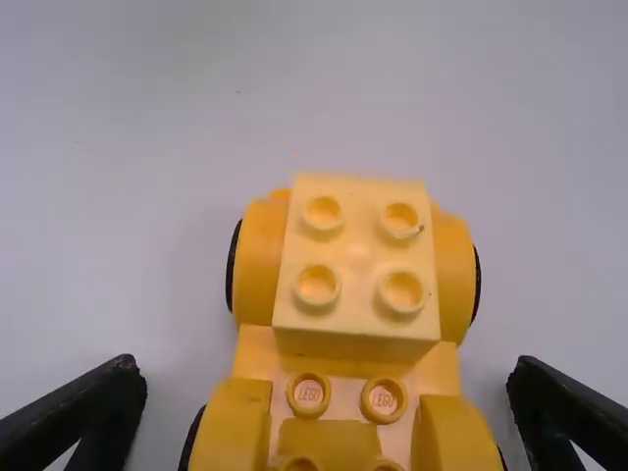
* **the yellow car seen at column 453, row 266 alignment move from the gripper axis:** Right: 30 millimetres, then up: 28 millimetres.
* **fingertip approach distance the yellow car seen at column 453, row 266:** 6 millimetres.
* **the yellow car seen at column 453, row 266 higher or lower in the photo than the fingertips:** Higher.
